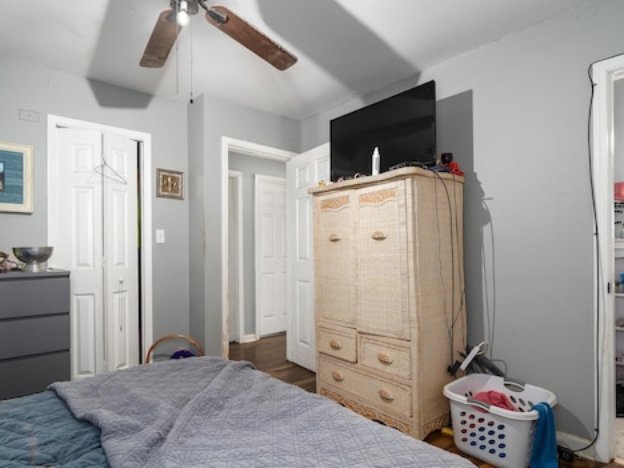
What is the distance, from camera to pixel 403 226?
214 cm

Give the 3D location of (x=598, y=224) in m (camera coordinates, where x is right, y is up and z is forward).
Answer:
(1.54, 0.05, 1.98)

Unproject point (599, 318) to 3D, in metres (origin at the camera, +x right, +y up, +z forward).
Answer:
(1.54, -0.46, 1.95)

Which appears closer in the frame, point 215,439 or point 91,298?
point 215,439

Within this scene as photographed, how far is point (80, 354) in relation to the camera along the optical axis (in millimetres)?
2711

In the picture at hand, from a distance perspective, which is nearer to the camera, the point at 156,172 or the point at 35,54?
the point at 35,54

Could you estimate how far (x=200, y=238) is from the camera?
10.5ft

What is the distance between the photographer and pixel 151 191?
10.3 ft

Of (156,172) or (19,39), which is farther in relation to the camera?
(156,172)

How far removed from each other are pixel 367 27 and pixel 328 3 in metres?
0.34

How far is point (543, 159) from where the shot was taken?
2193 millimetres

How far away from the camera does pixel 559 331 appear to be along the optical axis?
6.87 feet

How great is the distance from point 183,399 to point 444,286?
66.6 inches

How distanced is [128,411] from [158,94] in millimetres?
2848

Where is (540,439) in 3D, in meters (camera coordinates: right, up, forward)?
(1.14, -1.03, 1.78)

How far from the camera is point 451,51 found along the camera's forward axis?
2.55 m

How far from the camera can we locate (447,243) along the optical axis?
92.7 inches

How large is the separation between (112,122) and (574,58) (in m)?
3.24

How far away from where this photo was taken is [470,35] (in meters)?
2.37

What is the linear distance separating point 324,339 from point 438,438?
0.96 metres

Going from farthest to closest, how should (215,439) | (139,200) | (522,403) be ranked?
1. (139,200)
2. (522,403)
3. (215,439)

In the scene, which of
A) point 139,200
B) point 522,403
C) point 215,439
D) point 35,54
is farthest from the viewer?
point 139,200

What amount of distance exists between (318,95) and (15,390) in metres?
3.04
